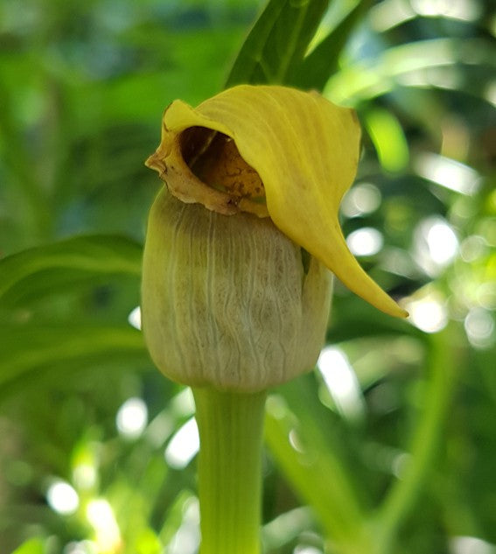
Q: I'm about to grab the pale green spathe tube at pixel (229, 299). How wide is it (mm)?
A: 16 millimetres
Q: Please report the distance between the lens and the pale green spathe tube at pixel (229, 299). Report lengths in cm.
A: 9.5 centimetres
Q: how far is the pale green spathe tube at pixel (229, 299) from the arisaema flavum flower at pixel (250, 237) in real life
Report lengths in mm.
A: 6 millimetres
